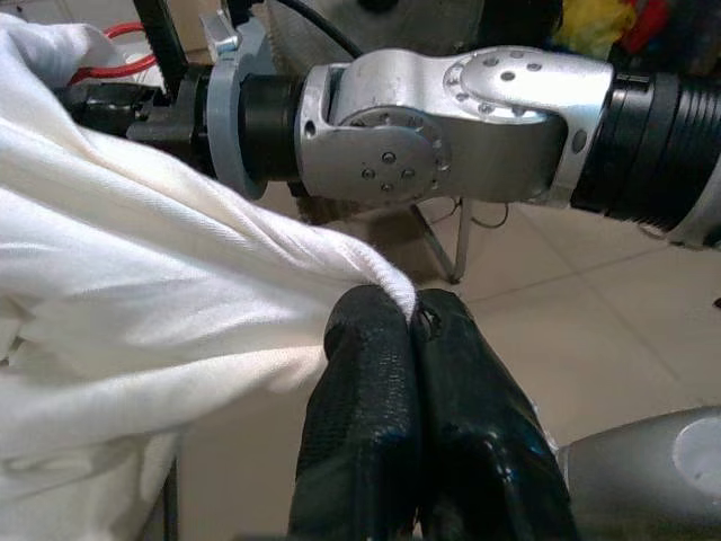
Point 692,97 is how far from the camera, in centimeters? 16.9 cm
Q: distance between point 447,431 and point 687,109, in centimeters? 17.8 cm
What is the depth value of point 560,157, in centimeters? 18.6 cm
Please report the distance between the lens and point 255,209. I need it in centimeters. 10.7 cm
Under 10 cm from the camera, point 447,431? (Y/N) Y
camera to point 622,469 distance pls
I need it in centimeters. 30.6 cm
